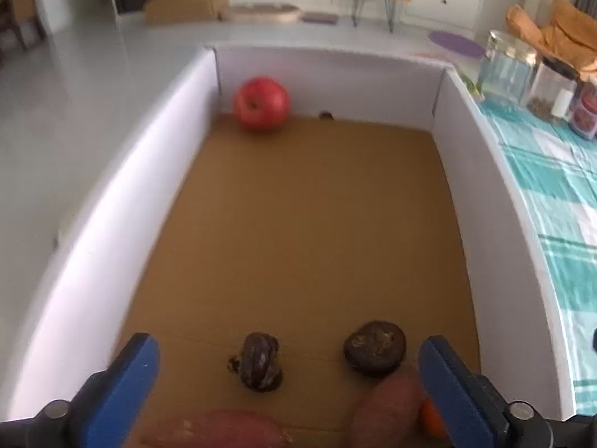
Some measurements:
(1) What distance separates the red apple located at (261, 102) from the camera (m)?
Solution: 0.370m
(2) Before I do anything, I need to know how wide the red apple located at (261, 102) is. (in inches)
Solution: 2.6in
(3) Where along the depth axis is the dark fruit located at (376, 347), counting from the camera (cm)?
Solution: 22.7cm
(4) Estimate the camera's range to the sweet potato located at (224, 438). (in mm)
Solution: 177mm
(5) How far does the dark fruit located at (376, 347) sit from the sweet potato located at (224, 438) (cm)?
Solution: 11.9cm
